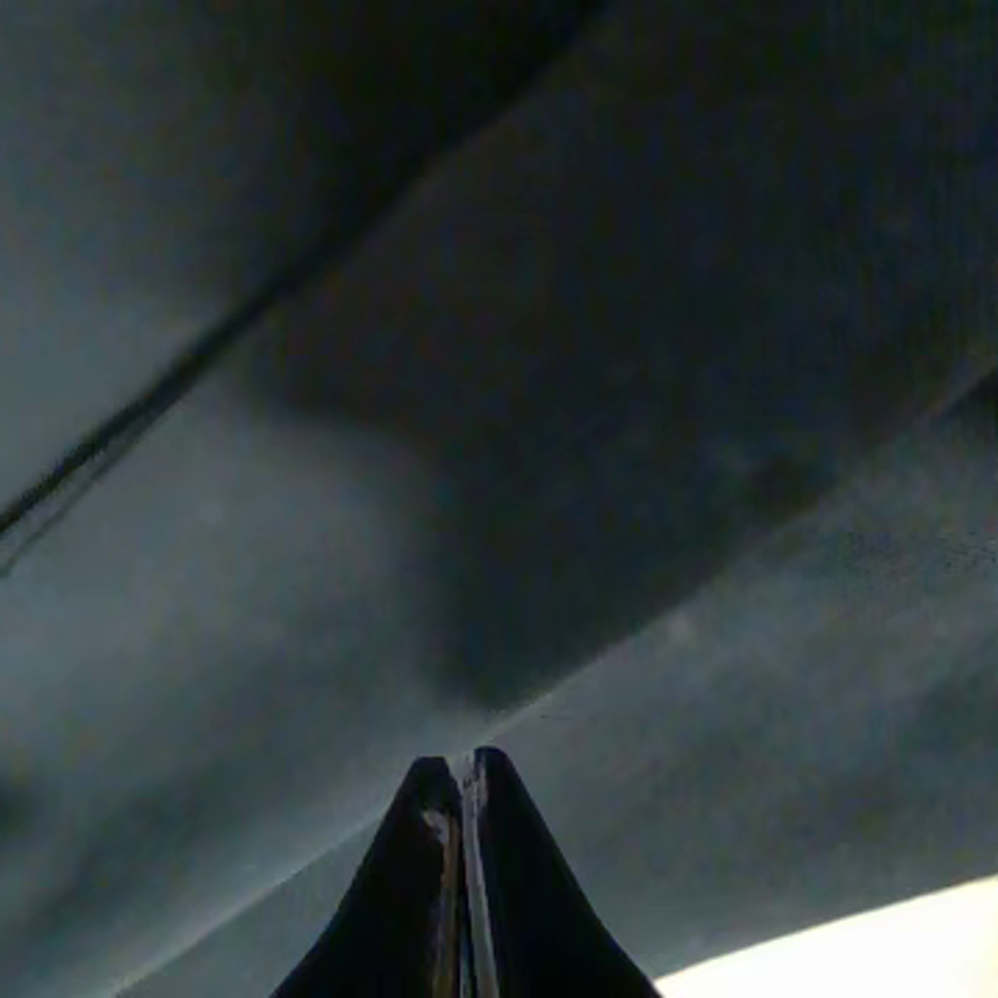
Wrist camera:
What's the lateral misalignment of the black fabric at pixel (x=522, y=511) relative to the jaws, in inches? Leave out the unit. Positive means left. -0.3
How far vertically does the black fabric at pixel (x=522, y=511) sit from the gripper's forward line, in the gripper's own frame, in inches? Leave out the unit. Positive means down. -0.9
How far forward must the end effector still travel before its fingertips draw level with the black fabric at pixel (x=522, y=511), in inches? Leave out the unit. 1.2
